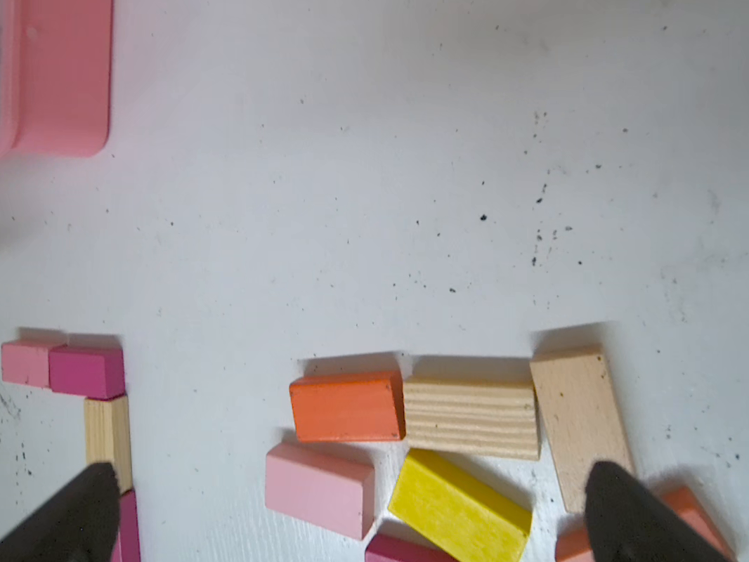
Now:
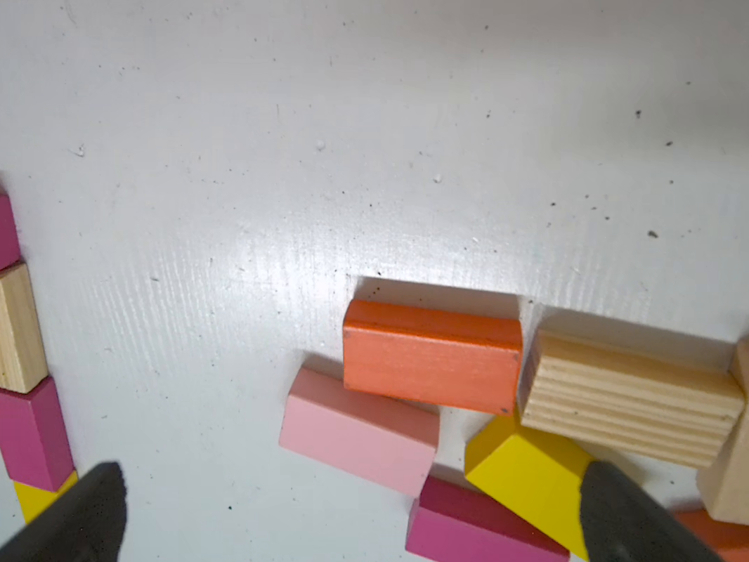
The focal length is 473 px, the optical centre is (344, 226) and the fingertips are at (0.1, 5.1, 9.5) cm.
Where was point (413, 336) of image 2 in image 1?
[329, 387]
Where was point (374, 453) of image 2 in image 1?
[324, 499]
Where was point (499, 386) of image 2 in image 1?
[385, 414]
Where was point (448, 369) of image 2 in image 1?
[353, 408]
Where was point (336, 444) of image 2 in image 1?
[299, 494]
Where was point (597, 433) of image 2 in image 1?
[455, 441]
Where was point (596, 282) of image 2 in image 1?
[435, 331]
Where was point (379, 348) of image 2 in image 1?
[312, 401]
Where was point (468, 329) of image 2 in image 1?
[362, 377]
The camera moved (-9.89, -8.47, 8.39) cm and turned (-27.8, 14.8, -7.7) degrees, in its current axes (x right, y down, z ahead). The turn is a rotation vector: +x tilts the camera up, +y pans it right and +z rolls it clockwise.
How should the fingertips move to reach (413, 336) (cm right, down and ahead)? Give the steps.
Match in image 1: (329, 387)
Lens distortion: small
Corrected for the turn = (329, 387) rotated by (27.8, -14.8, 7.7) degrees = (198, 140)
Shift in x = 198 - 413 = -215 px
Pixels from centre = 198 - 344 = -146 px
Depth = (focal length · move right - pixels from centre · move ahead) / shift = (473 · (-9.89) - (-146) · 8.39) / (-215) = (-4677.97 - (-1224.94)) / (-215) = -3453.03 / (-215) = 16.1 cm
Right of the camera ≈ 2.3 cm
Down from the camera ≈ 3.5 cm
Offset = (right, down, depth) - fingertips = (2.3, 3.5, 16.1) - (0.1, 5.1, 9.5) = (2.2, -1.6, 6.6) cm
Would closing now pinch that exact spot? no
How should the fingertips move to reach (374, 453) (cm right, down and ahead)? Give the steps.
Match in image 1: (324, 499)
Lens distortion: small
Corrected for the turn = (324, 499) rotated by (27.8, -14.8, 7.7) degrees = (188, 237)
Shift in y = 237 - 453 = -216 px
Pixels from centre = 237 - 226 = 11 px
Depth = (focal length · move down - pixels from centre · move ahead) / shift = (473 · (-8.47) - 11 · 8.39) / (-216) = (-4006.31 - 92.29) / (-216) = -4098.6 / (-216) = 19.0 cm
Right of the camera ≈ 1.2 cm
Down from the camera ≈ 8.5 cm
Offset = (right, down, depth) - fingertips = (1.2, 8.5, 19.0) - (0.1, 5.1, 9.5) = (1.1, 3.4, 9.5) cm
Would closing now pinch that exact spot? no
